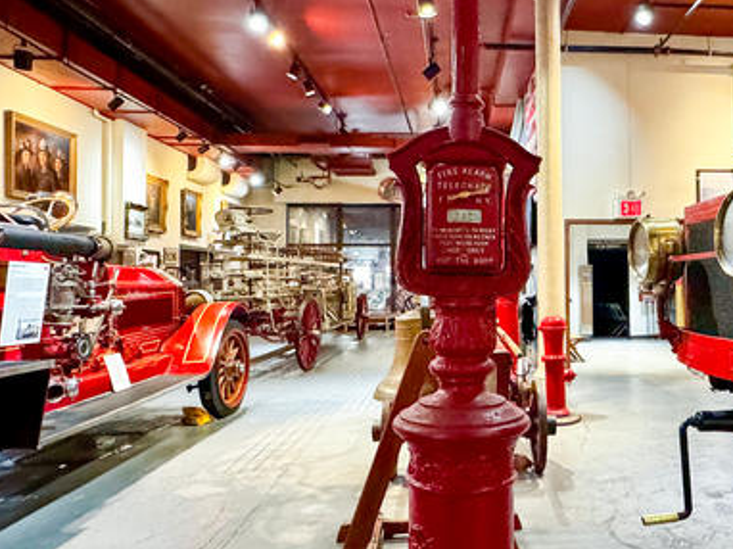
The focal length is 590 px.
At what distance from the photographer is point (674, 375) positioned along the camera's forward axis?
258 inches

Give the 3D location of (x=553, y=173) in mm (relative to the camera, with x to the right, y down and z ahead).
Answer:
(2071, -1092, 5978)

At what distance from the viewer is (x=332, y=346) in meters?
11.6

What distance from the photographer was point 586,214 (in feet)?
29.6

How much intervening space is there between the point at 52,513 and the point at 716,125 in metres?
9.62

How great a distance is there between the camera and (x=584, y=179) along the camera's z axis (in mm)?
8979

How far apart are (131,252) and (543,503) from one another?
574 cm

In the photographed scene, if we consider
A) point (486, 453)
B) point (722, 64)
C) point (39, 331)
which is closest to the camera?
point (486, 453)

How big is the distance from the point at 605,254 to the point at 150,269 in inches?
328

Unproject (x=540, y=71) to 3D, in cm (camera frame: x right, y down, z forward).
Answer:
(192, -218, 598)

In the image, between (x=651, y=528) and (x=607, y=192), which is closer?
(x=651, y=528)

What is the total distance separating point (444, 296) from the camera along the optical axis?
149cm

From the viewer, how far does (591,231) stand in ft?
34.2

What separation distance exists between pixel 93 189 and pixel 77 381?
750cm

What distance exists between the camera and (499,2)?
746 centimetres

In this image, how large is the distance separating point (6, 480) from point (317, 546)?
2277mm

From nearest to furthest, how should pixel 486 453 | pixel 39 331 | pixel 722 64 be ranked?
1. pixel 486 453
2. pixel 39 331
3. pixel 722 64

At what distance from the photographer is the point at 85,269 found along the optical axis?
13.4ft

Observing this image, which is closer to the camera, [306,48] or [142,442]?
[142,442]

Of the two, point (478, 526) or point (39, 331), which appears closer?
point (478, 526)

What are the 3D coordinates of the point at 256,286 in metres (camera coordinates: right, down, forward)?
(-1.27, 0.16, 8.48)

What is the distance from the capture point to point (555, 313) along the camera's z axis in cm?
604

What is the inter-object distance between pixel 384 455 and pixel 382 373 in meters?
5.77
